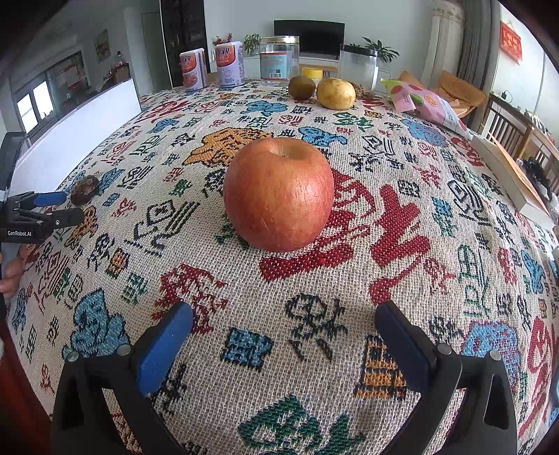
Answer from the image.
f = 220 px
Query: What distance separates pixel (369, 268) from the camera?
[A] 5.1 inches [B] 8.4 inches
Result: [A] 5.1 inches
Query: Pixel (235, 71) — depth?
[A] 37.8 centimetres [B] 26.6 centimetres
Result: [A] 37.8 centimetres
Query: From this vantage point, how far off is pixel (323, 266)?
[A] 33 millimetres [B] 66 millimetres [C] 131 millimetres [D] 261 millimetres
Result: [C] 131 millimetres
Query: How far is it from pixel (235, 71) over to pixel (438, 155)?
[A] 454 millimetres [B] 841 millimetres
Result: [A] 454 millimetres
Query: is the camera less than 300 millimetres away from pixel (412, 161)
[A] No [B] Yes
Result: [B] Yes
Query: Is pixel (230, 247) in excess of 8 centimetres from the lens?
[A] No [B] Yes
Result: [B] Yes
